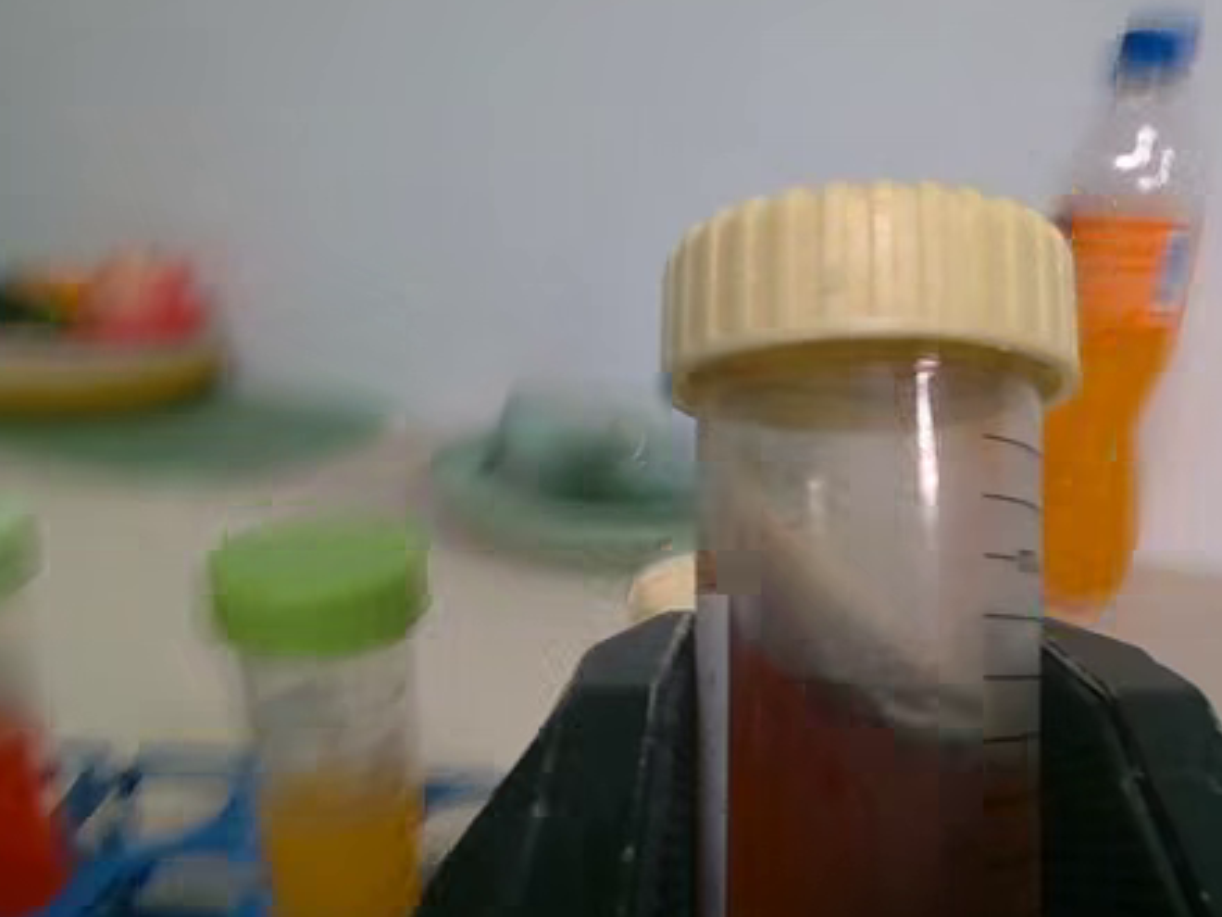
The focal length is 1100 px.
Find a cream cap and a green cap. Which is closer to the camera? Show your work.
Cream cap: pixel (931, 262), depth ≈ 7.3 cm
Green cap: pixel (331, 587), depth ≈ 17.1 cm
Depths: 7.3 < 17.1
Closer: cream cap
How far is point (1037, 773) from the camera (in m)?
0.080
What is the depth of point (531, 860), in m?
0.063
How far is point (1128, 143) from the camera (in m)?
0.459
